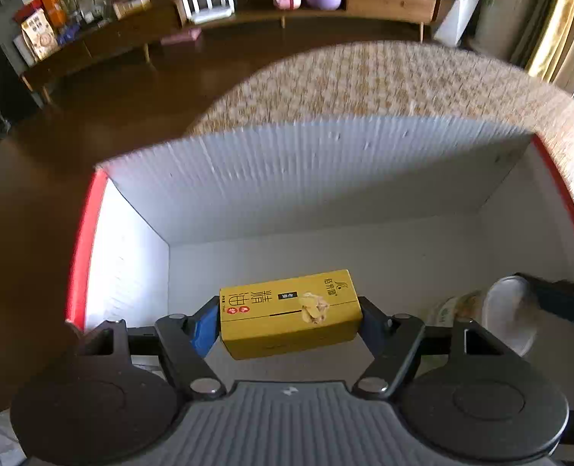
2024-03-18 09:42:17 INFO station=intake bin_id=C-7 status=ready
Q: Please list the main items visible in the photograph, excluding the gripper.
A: Yellow carton, white box with red edges, whitish rounded item, wooden furniture
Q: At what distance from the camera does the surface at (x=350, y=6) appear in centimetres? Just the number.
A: 107.3
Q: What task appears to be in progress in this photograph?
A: The gripper appears to be placing a small carton into an open box or lifting it out.
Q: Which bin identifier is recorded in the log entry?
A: C-7
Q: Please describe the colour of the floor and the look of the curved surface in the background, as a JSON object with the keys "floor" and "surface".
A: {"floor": "dark brown", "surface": "beige, patterned"}
